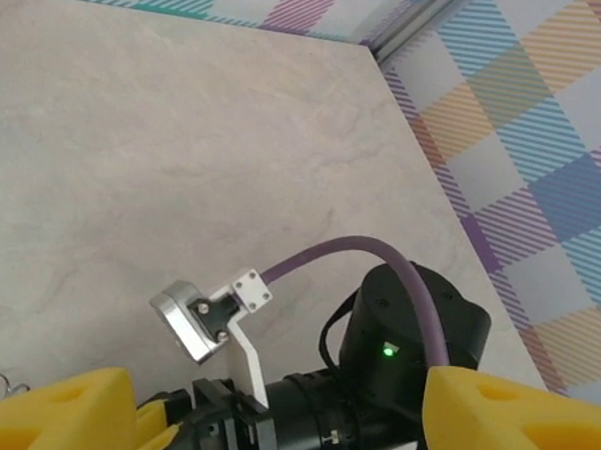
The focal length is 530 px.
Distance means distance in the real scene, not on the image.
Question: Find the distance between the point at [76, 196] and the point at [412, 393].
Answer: Around 0.269 m, point to point.

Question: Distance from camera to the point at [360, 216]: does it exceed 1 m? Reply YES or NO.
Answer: NO.

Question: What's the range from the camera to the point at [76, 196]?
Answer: The point at [76, 196] sits about 0.378 m away.

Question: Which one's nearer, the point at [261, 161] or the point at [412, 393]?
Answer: The point at [412, 393] is the nearer one.

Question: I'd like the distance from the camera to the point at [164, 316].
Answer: I'd estimate 0.270 m.

